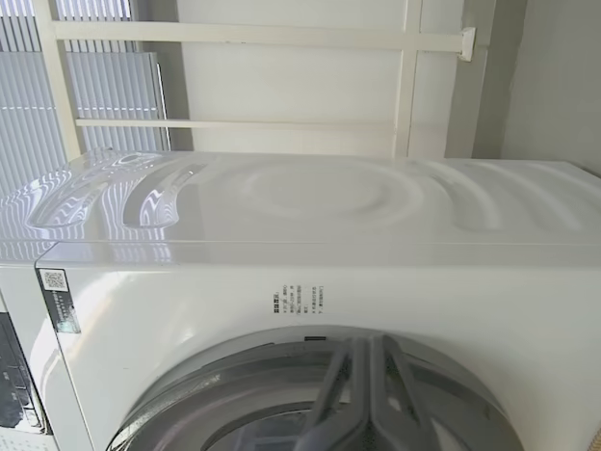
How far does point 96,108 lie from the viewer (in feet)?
3.460

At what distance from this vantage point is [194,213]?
0.454 meters

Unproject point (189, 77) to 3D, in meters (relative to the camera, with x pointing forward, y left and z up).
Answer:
(1.018, 0.222, 0.297)

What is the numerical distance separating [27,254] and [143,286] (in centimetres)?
9.6

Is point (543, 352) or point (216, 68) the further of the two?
point (216, 68)

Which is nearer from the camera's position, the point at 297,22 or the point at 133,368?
the point at 133,368

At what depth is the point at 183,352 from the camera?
41.9 centimetres

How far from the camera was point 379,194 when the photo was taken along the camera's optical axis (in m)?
0.476

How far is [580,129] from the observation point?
27.29 inches

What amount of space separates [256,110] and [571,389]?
81.4 centimetres

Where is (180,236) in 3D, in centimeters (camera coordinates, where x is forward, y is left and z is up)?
(41.8, 10.1, -1.1)

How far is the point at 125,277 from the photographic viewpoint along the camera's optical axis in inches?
15.11

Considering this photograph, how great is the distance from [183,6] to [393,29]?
409 millimetres

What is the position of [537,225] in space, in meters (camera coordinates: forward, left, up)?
(0.432, -0.227, 0.000)

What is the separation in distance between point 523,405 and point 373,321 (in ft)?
0.629

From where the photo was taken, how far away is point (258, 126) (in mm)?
1039

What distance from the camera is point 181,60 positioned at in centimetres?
100.9

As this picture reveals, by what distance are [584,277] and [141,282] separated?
0.368 meters

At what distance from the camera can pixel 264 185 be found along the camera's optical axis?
0.504 metres

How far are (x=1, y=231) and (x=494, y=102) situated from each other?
848mm

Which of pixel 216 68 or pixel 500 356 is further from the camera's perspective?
pixel 216 68
